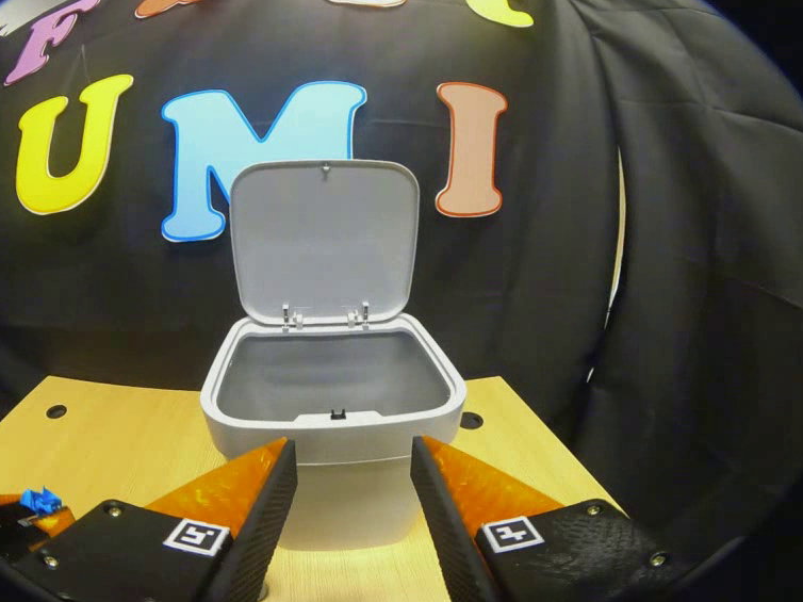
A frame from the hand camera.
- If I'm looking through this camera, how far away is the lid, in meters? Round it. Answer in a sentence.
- Judging by eye, the lid is 0.32 meters from the camera.
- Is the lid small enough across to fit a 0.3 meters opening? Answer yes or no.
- yes
